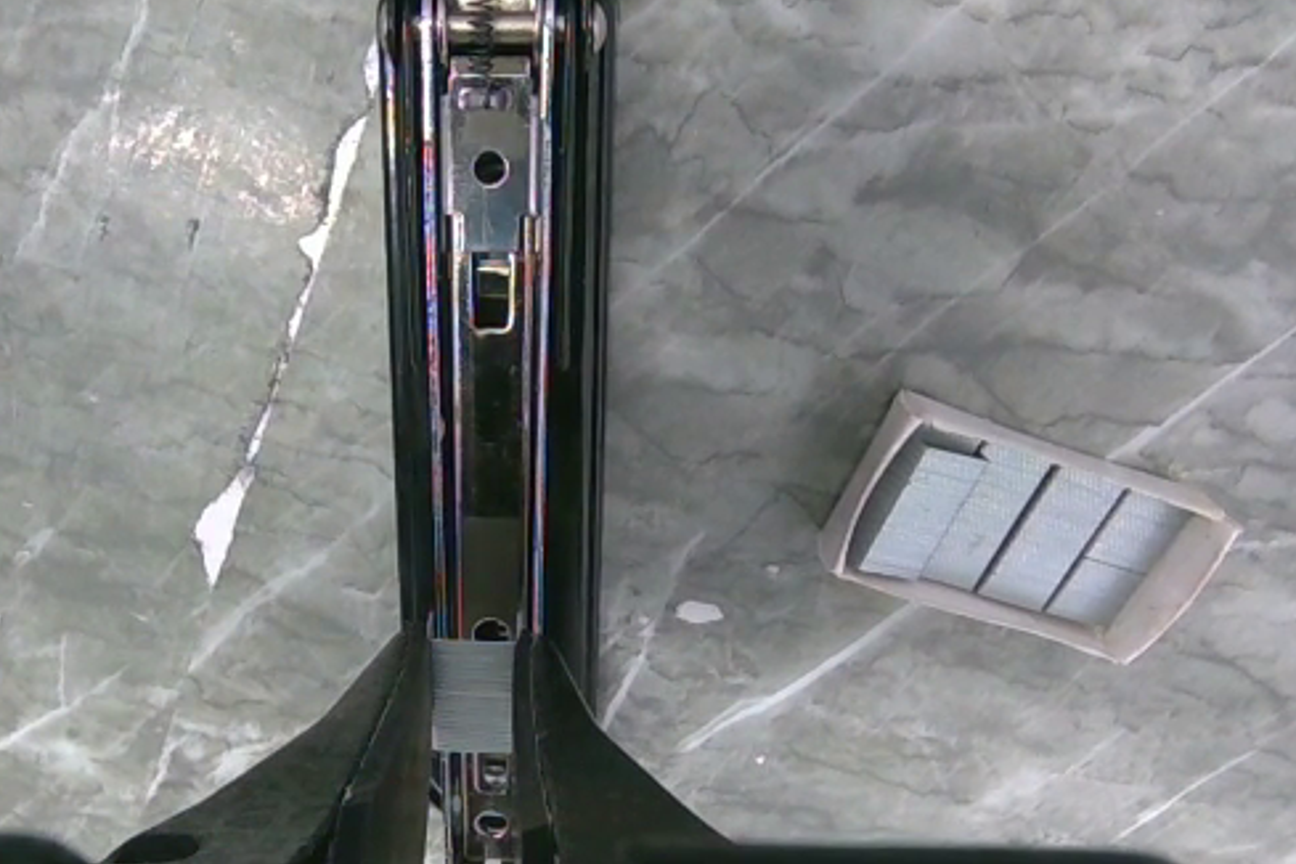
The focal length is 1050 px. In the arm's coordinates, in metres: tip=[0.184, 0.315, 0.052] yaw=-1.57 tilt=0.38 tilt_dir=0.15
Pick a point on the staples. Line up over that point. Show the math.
Staples: at (473, 703)
Spot straight below the gripper: (482, 598)
Error right in the image ~ 0.000 m
Error up in the image ~ -0.009 m
Image right, in the arm's axes = (cos(yaw), sin(yaw)) = (cos(-1.57), sin(-1.57)) = (0.001, -1.000)
Image up, in the arm's axes = (-sin(yaw), cos(yaw)) = (1.000, 0.001)
Move = error right * image right + error up * image up = 0.000 * (0.001, -1.000) + (-0.009) * (1.000, 0.001) = (-0.009, 0.000) m
New position = tip + move = (0.184, 0.315) + (-0.009, 0.000) = (0.175, 0.315) m
Distance to move = sqrt((-0.009)**2 + 0.000**2) = 0.009 m
Lined up to begin with (within 0.02 m)? 0.009 < 0.02, so yes
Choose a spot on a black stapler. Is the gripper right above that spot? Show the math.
Black stapler: at (496, 292)
Spot straight below the gripper: (482, 598)
Error right in the image ~ 0.003 m
Error up in the image ~ 0.047 m
Image right, in the arm's axes = (cos(yaw), sin(yaw)) = (cos(-1.57), sin(-1.57)) = (0.001, -1.000)
Image up, in the arm's axes = (-sin(yaw), cos(yaw)) = (1.000, 0.001)
Move = error right * image right + error up * image up = 0.003 * (0.001, -1.000) + 0.047 * (1.000, 0.001) = (0.047, -0.003) m
New position = tip + move = (0.184, 0.315) + (0.047, -0.003) = (0.231, 0.312) m
Distance to move = sqrt(0.047**2 + (-0.003)**2) = 0.047 m
Lined up (within 0.02 m)? 0.047 >= 0.02, so no
